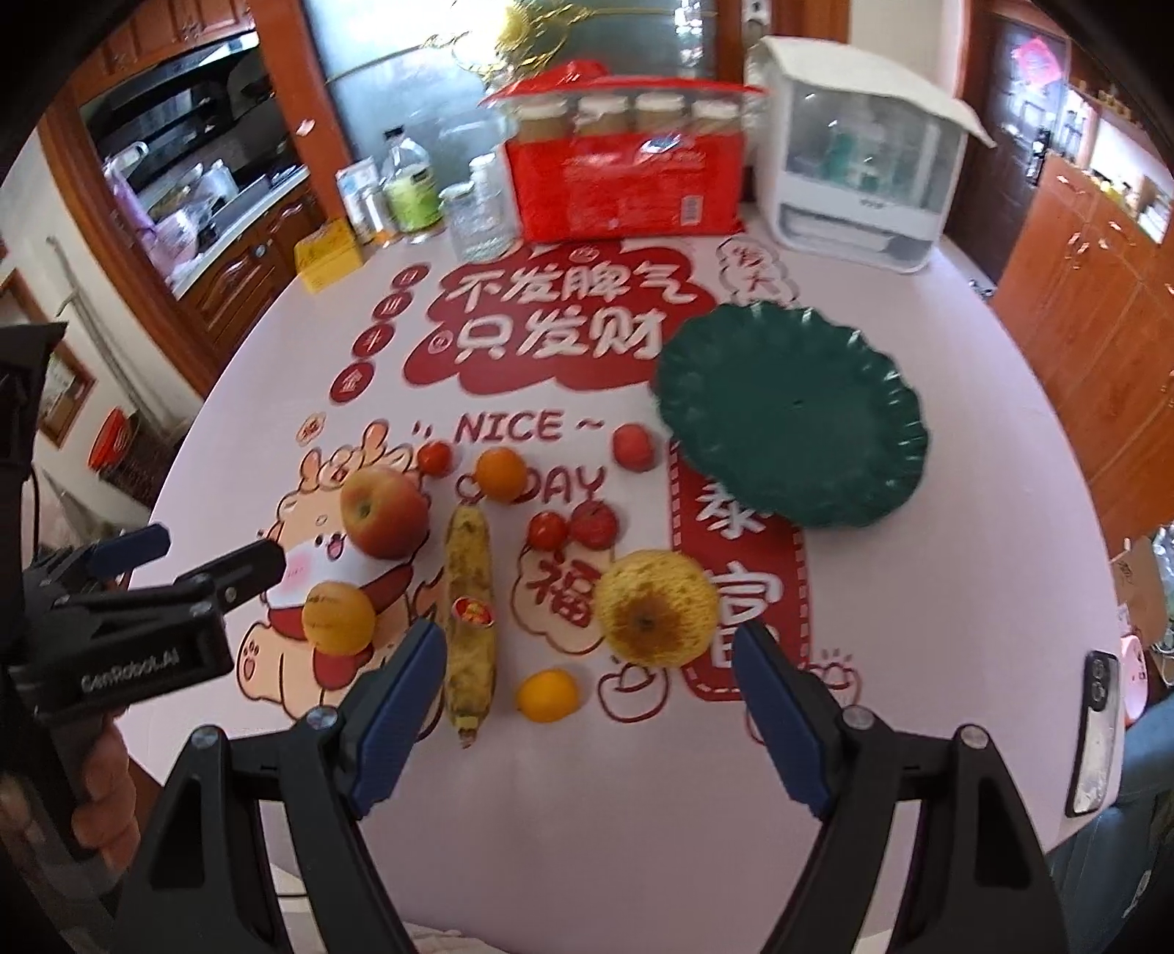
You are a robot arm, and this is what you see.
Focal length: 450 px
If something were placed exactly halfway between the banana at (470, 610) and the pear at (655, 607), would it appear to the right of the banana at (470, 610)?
yes
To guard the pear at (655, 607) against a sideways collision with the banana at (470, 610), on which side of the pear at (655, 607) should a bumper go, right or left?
left
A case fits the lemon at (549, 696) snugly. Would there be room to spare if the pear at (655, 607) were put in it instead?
no
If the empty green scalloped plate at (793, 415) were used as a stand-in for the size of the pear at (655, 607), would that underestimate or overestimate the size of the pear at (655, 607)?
overestimate
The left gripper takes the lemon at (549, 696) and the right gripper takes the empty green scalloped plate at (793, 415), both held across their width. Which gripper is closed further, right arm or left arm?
left arm
